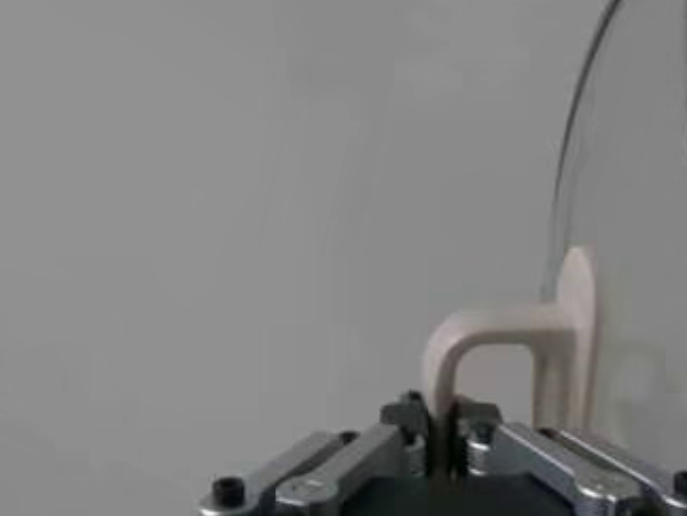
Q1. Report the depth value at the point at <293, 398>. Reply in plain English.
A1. The distance between the lens and the point at <293, 398> is 629 millimetres.

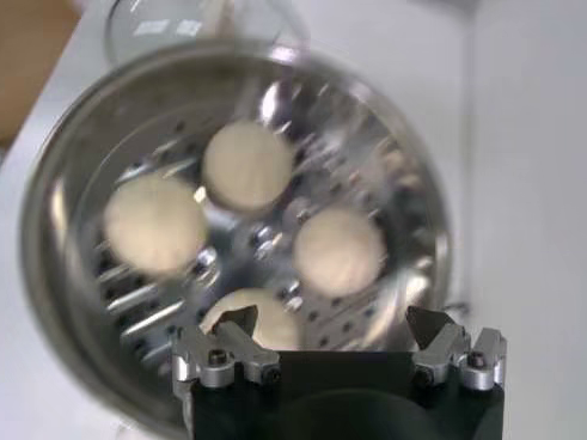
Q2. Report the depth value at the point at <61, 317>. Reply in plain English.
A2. The distance between the lens and the point at <61, 317> is 248 millimetres.

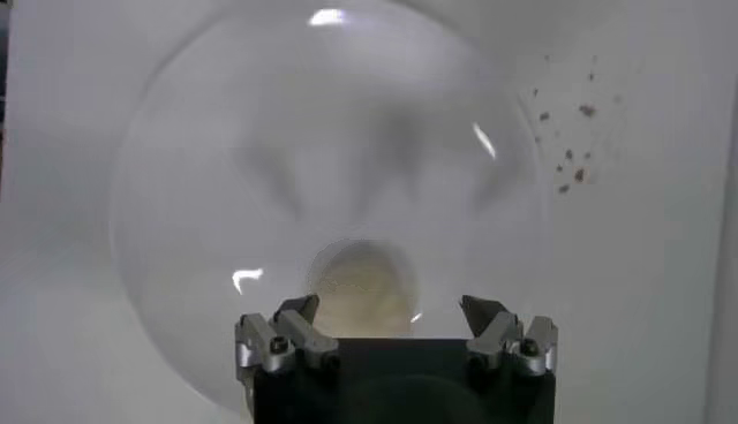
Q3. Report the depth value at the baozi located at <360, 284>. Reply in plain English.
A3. The distance between the lens and the baozi located at <360, 284> is 300 millimetres.

